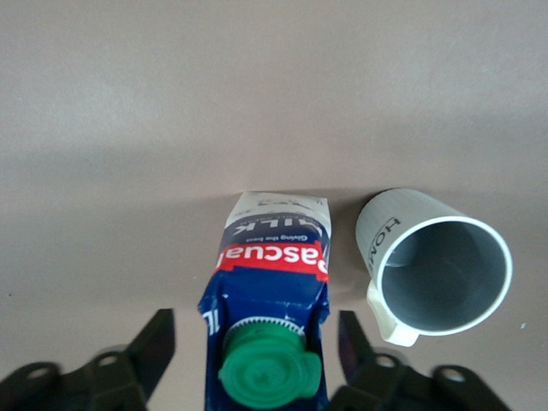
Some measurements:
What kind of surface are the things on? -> A plain, light greyish-beige surface
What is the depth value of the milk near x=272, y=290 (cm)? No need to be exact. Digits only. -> 12
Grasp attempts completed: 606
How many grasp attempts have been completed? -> 606 grasp attempts have been completed.
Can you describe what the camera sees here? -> A milk carton with a screw cap sits between the two dark fingers of a gripper. To its right is an empty-looking mug with lettering on its side. Both are on a plain, pale surface.
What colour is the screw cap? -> The screw cap is green.
